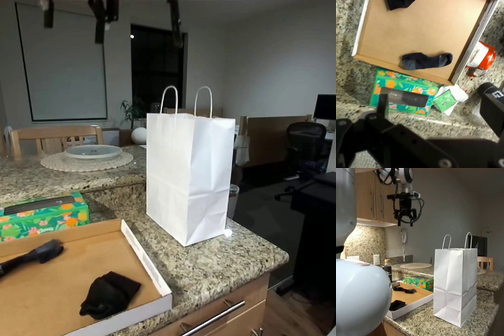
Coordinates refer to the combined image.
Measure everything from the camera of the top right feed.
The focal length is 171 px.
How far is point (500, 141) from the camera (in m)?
0.086
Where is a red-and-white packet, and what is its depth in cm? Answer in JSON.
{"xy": [481, 55], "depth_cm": 62.7}
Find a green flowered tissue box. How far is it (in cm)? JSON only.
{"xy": [403, 93], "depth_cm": 60.6}
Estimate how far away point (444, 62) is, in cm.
64.6
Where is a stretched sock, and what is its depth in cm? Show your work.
Pixel: (426, 60)
Endpoints: (399, 63), (452, 57)
Apparent size = √((452 − 399)² + (63 − 57)²) = 53 px
Actual size ≈ 19.7 cm
Depth = focal length × actual size / apparent size = 171 × 19.7 / 53 = 63.6 cm
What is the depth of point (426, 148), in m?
0.079
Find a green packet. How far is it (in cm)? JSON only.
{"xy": [444, 101], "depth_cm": 70.8}
